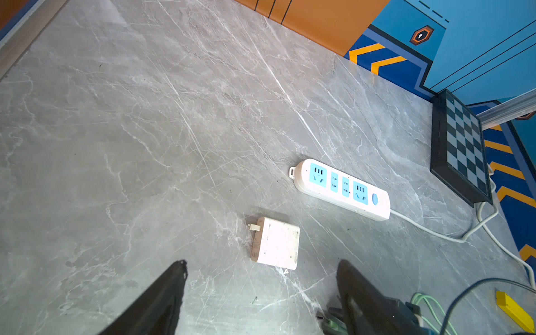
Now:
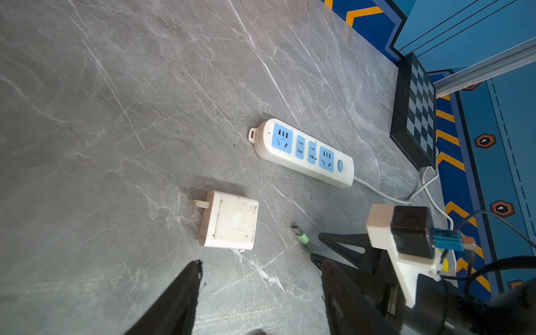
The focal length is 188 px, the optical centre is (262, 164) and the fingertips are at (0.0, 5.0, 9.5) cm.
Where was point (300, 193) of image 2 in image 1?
[337, 223]
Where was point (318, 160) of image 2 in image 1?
[352, 194]
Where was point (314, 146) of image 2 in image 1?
[347, 181]
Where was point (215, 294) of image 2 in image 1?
[264, 308]
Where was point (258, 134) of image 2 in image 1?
[297, 172]
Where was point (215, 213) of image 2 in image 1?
[265, 235]
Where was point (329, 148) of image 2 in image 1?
[362, 183]
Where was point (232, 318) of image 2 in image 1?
[278, 334]
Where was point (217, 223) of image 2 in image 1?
[266, 243]
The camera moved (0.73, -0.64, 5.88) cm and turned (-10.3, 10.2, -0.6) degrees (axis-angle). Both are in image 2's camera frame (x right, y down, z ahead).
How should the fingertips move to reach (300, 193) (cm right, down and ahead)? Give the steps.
Match in image 1: (337, 223)
Lens distortion: small
Corrected for the turn = (337, 223) rotated by (10.3, -10.2, 0.6) degrees = (298, 186)
Disparity in y = 186 - 193 = -7 px, too small to triangulate
Estimated depth ≈ 30.0 cm
Right of the camera ≈ 6.1 cm
Down from the camera ≈ 4.3 cm
Offset = (right, down, depth) - fingertips = (6.1, 4.3, 30.0) - (0.0, 5.0, 9.5) = (6.1, -0.7, 20.5) cm
Between the fingers? no
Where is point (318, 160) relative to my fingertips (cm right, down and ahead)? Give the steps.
Match in image 1: (352, 194)
Lens distortion: small
Corrected for the turn = (352, 194) rotated by (10.3, -10.2, 0.6) degrees = (313, 160)
Disparity in x = 313 - 318 = -5 px, too small to triangulate
Estimated depth ≈ 29.2 cm
Right of the camera = (x - centre x) × depth / focal length = (318 - 262) × 29.2 / 188 = 8.7 cm
Down from the camera = (y - centre y) × depth / focal length = (160 - 164) × 29.2 / 188 = -0.6 cm
Offset = (right, down, depth) - fingertips = (8.7, -0.6, 29.2) - (0.0, 5.0, 9.5) = (8.7, -5.6, 19.7) cm
Between the fingers? no
